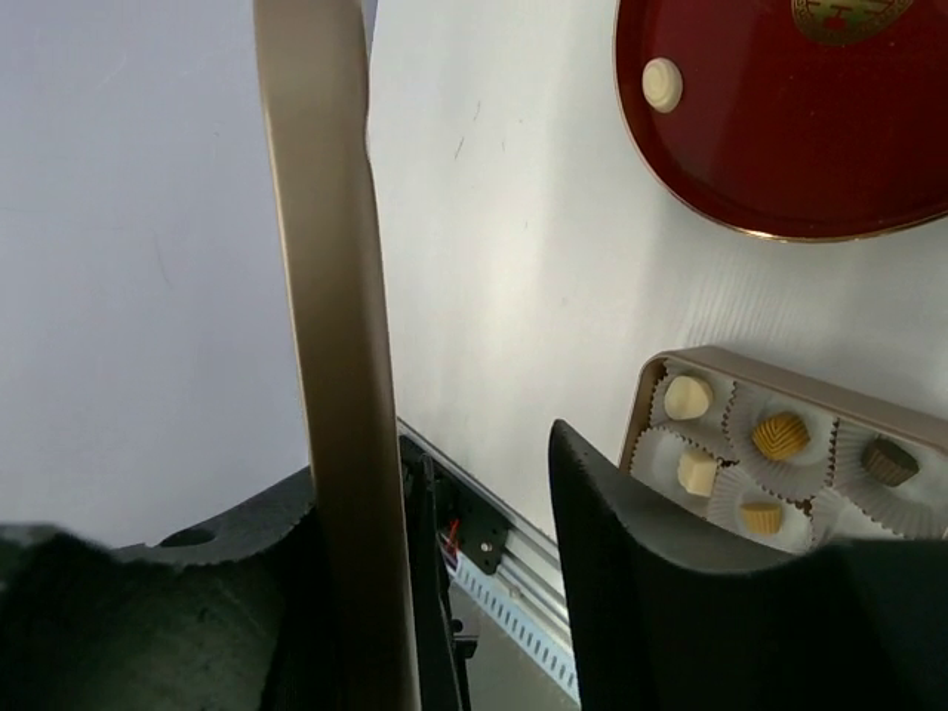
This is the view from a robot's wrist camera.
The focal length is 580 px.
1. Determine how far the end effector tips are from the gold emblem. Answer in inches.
Approx. 13.8 inches.
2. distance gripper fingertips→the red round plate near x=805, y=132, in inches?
Approx. 12.9 inches.
